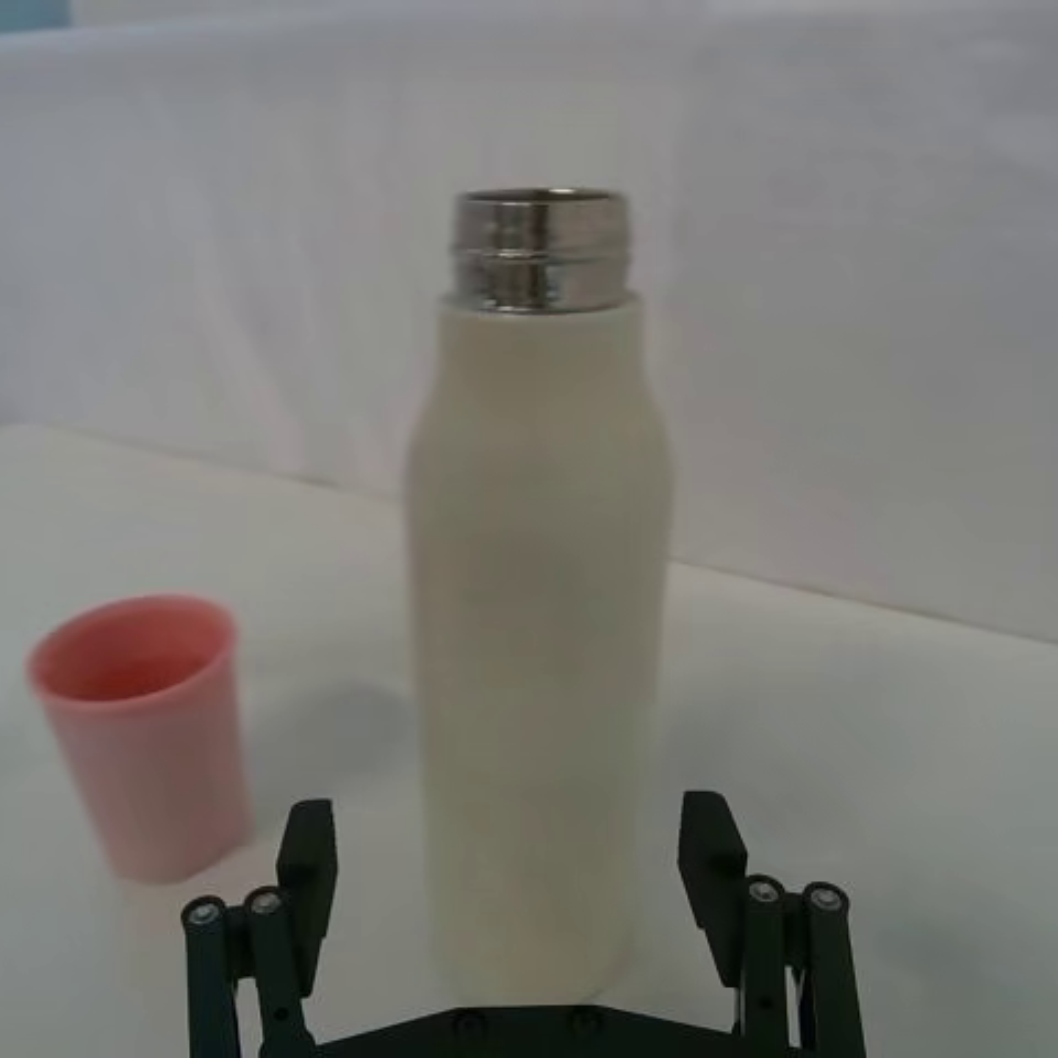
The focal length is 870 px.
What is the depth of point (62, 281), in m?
0.664
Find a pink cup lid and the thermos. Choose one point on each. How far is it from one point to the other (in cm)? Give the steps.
Pink cup lid: pixel (148, 735), depth ≈ 27.0 cm
Thermos: pixel (534, 664), depth ≈ 19.6 cm
Offset across the image ≈ 12.0 cm
Depth offset = 27.0 - 19.6 = 7.4 cm
Distance = √(offset across the image² + depth offset²) = √(12.0² + 7.4²) = 14.1 cm
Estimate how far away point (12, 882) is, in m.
0.306
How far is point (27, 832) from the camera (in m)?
0.329
